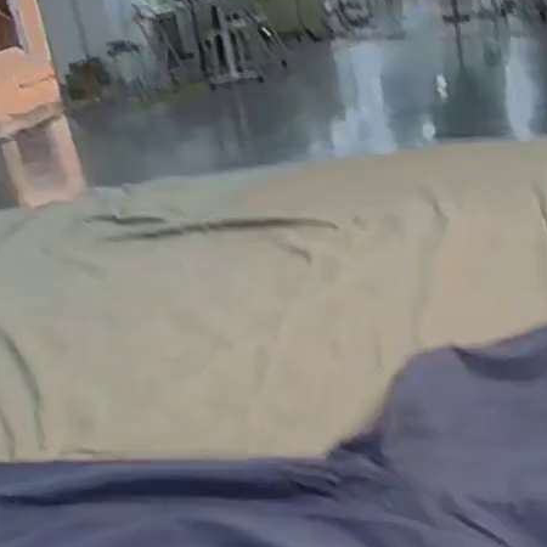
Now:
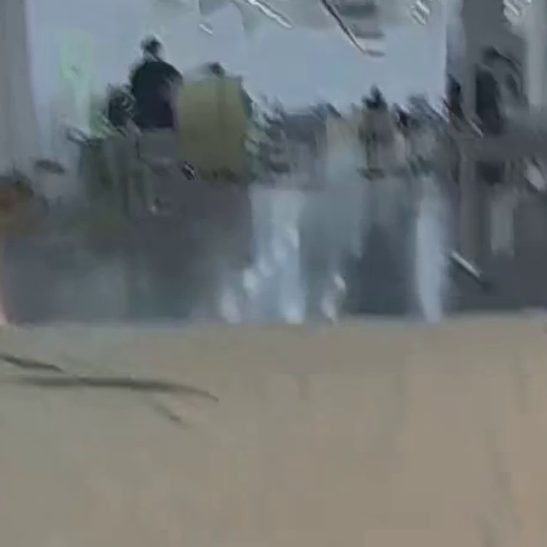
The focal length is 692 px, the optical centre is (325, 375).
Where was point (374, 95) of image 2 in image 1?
out of view
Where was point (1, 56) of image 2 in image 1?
out of view
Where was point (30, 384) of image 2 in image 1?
[136, 239]
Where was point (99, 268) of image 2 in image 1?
[188, 140]
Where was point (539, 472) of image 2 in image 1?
out of view
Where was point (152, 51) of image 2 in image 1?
out of view
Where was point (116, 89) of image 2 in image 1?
out of view
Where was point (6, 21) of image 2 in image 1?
out of view
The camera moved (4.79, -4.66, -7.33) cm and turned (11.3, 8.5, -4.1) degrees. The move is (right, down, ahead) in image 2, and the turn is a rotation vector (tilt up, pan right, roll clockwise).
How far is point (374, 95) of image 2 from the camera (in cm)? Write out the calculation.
Same point in image 1: out of view, so can't triangulate
Depth by eye: about 673.2 cm
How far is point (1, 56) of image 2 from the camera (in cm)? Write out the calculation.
Same point in image 1: out of view, so can't triangulate
Depth by eye: about 635.9 cm
